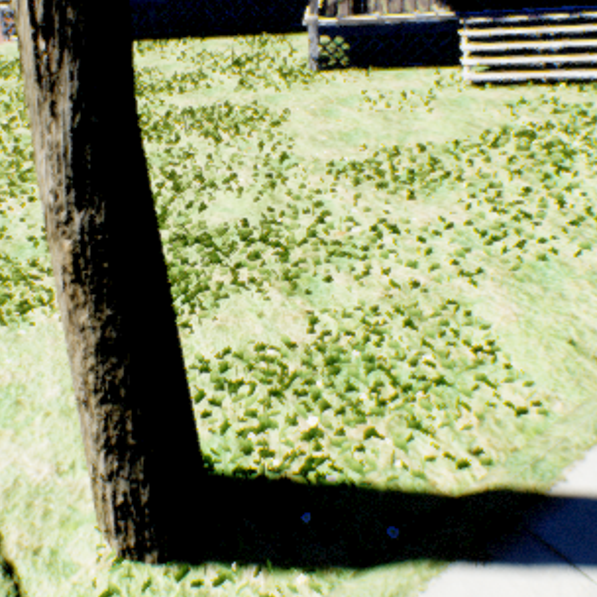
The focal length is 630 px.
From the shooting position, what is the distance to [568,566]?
13.1 ft

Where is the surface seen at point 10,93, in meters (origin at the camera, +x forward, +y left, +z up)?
(12.88, 6.46, 4.63)

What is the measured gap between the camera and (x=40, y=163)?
8.67ft

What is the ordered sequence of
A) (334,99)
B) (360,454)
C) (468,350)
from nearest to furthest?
(360,454) < (468,350) < (334,99)

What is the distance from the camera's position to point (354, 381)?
5.18 meters

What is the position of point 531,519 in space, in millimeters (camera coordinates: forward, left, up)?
(4247, -1342, -1294)

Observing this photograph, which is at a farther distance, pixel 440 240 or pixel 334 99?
pixel 334 99

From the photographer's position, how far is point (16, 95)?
12691 mm

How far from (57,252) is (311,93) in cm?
1022

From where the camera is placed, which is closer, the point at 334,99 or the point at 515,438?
the point at 515,438

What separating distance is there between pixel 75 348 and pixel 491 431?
3.15m

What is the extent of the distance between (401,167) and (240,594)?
653 cm

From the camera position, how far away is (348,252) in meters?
6.91

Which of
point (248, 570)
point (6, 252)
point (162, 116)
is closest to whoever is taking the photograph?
point (248, 570)

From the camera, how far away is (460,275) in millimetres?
6692

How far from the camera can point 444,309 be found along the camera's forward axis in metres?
6.20

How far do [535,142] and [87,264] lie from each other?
27.2 ft

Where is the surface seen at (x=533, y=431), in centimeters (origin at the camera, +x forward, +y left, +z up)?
(498, -161, -91)

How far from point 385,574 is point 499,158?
6.77 m

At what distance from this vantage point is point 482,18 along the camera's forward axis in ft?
41.6

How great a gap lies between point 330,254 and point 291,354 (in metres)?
1.75

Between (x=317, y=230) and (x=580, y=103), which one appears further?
(x=580, y=103)

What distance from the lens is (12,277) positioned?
649 centimetres
